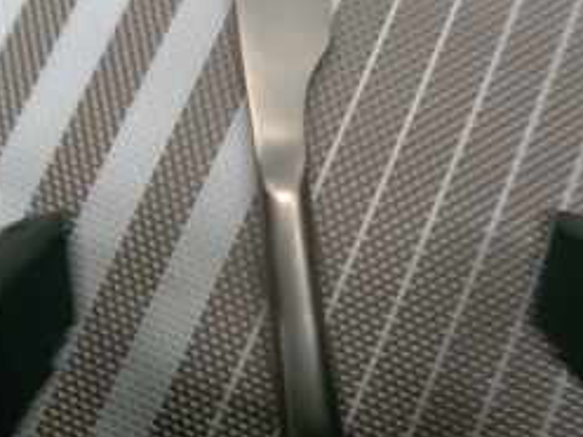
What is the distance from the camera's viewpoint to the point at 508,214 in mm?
114

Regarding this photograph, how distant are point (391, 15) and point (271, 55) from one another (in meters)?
0.03

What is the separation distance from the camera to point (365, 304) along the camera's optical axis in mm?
112

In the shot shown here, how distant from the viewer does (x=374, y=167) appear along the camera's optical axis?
0.11 meters

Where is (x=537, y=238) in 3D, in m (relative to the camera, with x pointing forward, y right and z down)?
(0.114, 0.053, 0.004)

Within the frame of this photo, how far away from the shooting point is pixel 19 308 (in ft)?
0.23

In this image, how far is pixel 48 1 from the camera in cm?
11.3

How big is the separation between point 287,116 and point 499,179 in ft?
0.16

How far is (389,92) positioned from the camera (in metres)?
0.12

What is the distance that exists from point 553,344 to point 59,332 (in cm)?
8.3

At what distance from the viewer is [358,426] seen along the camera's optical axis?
110 mm

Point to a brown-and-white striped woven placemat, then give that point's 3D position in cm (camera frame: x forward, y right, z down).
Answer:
(487, 95), at (11.6, 4.4, -2.8)

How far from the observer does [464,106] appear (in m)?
0.12

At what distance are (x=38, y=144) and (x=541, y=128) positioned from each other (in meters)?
0.11

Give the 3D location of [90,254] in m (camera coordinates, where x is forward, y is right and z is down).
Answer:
(0.109, -0.044, 0.008)
